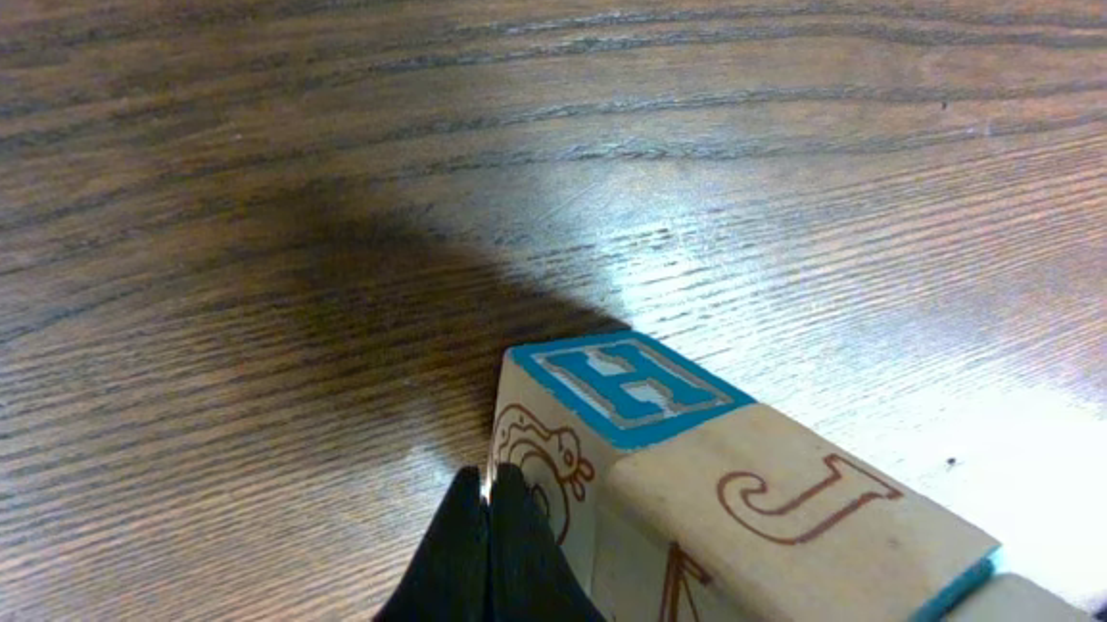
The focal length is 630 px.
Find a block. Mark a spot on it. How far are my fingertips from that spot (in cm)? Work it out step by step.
Where the fingertips would meet: at (488, 498), depth ≈ 9.5 cm
Block: at (820, 544), depth ≈ 6.9 cm
Ahead = object depth - fingertip depth = 6.9 - 9.5 = -2.6 cm
Right of the fingertips ≈ 3.7 cm
Down from the fingertips ≈ -0.4 cm
Straight-line distance = √(ahead² + right² + down²) = √((-2.6)² + 3.7² + (-0.4)²) = 4.5 cm
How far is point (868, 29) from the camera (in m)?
0.12
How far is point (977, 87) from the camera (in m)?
0.14
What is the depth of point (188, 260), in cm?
7.8
